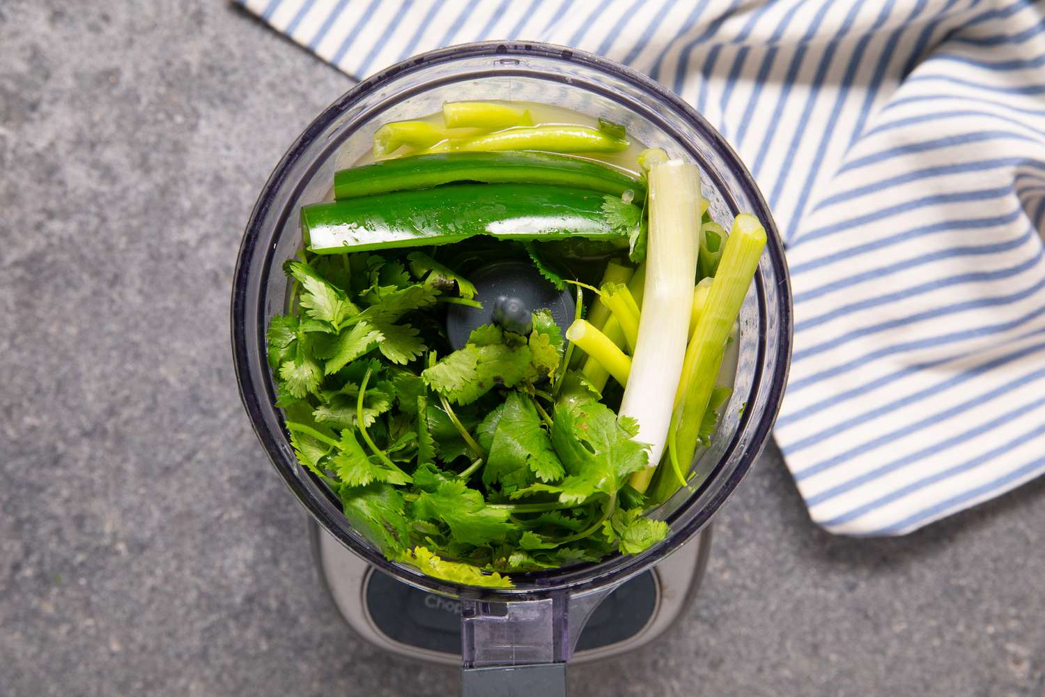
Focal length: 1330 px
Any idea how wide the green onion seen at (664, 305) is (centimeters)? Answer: approximately 1.2 centimeters
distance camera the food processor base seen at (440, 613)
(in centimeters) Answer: approximately 45.4 centimeters
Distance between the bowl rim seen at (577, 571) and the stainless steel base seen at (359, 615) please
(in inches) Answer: approximately 4.2 inches
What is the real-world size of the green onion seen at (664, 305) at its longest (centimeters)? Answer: approximately 9.1 centimeters
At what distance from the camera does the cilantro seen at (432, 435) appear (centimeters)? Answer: approximately 36.3 centimeters
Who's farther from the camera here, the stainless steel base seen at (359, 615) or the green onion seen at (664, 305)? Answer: the stainless steel base
